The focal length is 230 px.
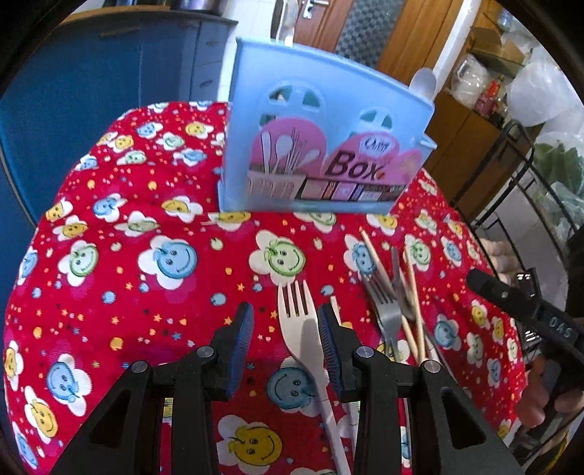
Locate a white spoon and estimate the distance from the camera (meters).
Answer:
(423, 81), 0.162 meters

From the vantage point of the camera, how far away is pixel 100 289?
0.10 metres

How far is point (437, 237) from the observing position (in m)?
0.23

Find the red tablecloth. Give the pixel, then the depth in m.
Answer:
(109, 256), 0.116 m

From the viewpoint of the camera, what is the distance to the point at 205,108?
300 millimetres

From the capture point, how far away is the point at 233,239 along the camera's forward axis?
0.15m

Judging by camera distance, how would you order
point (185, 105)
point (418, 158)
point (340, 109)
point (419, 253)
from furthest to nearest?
point (185, 105)
point (419, 253)
point (418, 158)
point (340, 109)

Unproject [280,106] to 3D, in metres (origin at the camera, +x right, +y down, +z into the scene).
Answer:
(-0.007, -0.078, 0.118)

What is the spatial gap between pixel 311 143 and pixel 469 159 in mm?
944

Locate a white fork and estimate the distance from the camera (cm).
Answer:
(303, 336), 13.1 cm

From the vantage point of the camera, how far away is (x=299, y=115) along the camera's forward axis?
0.12 metres

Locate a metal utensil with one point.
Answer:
(284, 21)

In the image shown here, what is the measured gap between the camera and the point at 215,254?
14.1cm

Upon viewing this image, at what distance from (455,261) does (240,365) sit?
0.868 ft

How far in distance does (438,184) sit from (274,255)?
1.03 meters

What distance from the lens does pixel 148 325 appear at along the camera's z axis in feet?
0.35

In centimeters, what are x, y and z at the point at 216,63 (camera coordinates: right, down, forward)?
(-40.1, -95.9, 91.4)

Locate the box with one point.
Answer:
[321,146]

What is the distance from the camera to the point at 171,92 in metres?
0.66

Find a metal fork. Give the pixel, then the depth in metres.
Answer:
[383, 310], 0.147 metres

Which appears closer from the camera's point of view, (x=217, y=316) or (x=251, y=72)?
(x=251, y=72)

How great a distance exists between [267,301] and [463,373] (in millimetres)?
191

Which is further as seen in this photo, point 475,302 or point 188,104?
point 188,104
